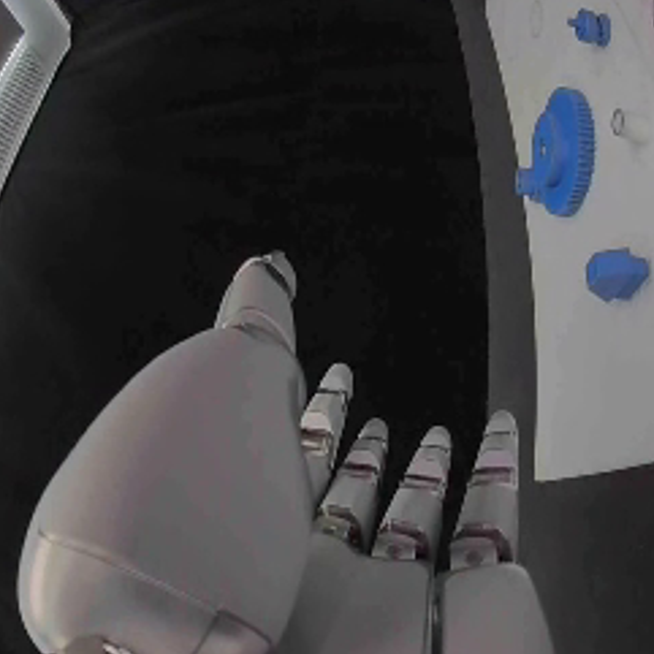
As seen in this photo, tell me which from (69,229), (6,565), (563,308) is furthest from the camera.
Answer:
(69,229)

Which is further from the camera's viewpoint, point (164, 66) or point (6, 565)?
point (164, 66)

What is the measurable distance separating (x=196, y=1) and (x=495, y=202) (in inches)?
49.84

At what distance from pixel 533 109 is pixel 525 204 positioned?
5.8 centimetres

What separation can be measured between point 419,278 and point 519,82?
0.370 metres

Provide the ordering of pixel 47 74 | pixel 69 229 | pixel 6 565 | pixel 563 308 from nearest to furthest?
pixel 563 308 → pixel 6 565 → pixel 69 229 → pixel 47 74

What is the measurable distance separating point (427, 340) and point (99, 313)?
67.7 centimetres

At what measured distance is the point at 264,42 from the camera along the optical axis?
0.901 m

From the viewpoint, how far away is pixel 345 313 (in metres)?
0.617

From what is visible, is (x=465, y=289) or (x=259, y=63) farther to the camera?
(x=259, y=63)

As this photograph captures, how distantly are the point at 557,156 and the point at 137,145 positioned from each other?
993 mm

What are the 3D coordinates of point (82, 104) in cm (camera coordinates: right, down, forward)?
(-83.6, -64.3, 100.3)

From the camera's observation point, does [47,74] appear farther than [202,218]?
Yes

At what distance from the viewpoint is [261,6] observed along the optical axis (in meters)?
0.963

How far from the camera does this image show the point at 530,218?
0.803 feet

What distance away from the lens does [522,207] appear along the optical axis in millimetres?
270

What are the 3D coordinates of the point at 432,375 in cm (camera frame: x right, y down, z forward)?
(16.3, 5.9, 56.0)

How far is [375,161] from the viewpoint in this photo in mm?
705

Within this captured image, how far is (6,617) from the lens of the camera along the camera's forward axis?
50.9cm

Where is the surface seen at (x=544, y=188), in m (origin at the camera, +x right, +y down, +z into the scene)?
(0.132, -0.062, 0.198)

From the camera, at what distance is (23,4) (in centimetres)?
95.9

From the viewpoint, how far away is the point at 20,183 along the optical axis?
0.943m

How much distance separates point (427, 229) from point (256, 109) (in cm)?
47.4
